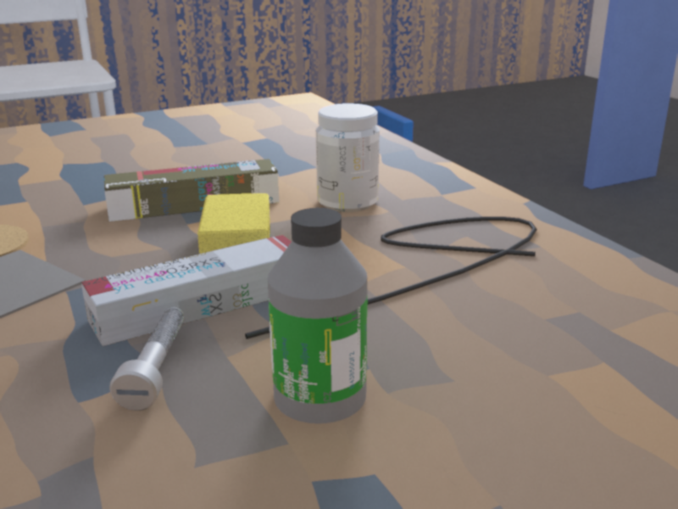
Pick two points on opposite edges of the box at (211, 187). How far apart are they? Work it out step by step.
Real size ≈ 17.8 cm
Edges: (106, 198), (277, 181)
Size in pixels = √((277 − 106)² + (198 − 181)²) = 172 px
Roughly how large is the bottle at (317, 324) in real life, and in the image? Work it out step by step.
Real size ≈ 13.4 cm
Edges: (317, 208), (317, 422)
Size in pixels = 422 − 208 = 214 px
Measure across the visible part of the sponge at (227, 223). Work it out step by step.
Real size ≈ 6.2 cm
Edges: (199, 225), (269, 221)
Size in pixels = √((269 − 199)² + (225 − 221)²) = 70 px
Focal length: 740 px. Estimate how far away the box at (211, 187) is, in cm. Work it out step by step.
Depth = focal length × real size ÷ size in pixels = 740 × 17.8 ÷ 172 = 76.6 cm
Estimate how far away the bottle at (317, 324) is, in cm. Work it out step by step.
Depth = focal length × real size ÷ size in pixels = 740 × 13.4 ÷ 214 = 46.3 cm
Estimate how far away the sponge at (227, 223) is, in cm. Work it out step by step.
Depth = focal length × real size ÷ size in pixels = 740 × 6.2 ÷ 70 = 65.5 cm
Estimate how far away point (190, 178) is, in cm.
77.2
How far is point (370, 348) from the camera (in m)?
0.541
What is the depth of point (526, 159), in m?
3.010
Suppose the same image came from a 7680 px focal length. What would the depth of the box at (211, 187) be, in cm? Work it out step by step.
Depth = focal length × real size ÷ size in pixels = 7680 × 17.8 ÷ 172 = 794.8 cm
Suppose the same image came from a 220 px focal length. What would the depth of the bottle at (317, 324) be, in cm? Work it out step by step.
Depth = focal length × real size ÷ size in pixels = 220 × 13.4 ÷ 214 = 13.8 cm
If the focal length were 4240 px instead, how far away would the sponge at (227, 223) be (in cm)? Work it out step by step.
Depth = focal length × real size ÷ size in pixels = 4240 × 6.2 ÷ 70 = 375.5 cm
